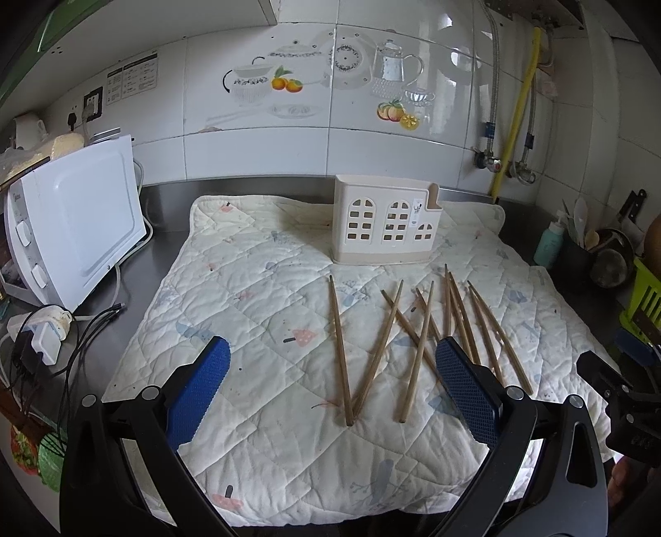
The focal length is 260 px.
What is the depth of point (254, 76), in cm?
39.9
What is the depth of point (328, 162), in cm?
52.5
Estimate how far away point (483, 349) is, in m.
0.283
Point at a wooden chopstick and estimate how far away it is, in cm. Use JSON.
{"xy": [334, 299], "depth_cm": 35.4}
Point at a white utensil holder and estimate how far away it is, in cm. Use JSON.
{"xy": [384, 219], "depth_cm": 40.3}
